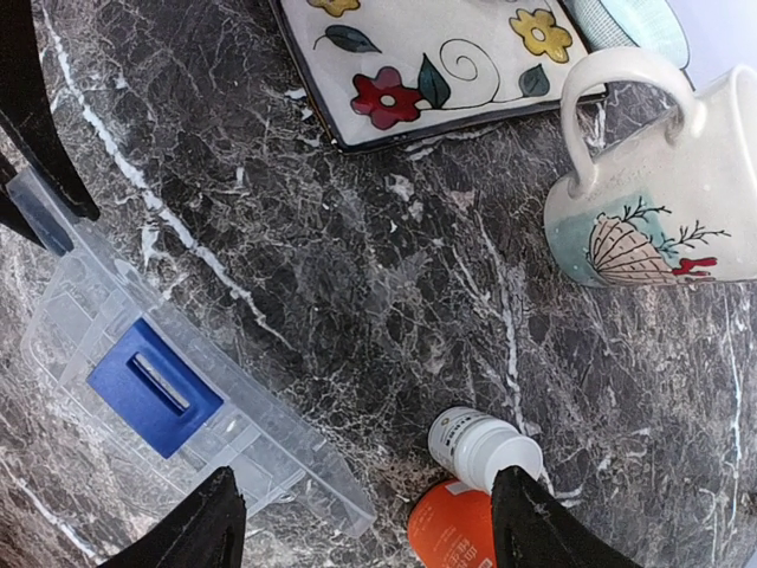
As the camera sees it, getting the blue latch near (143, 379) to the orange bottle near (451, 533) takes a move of 8.2 cm to the right, 9.0 cm down and 8.1 cm forward.
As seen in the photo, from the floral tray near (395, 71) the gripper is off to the left.
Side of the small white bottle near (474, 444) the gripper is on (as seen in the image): left
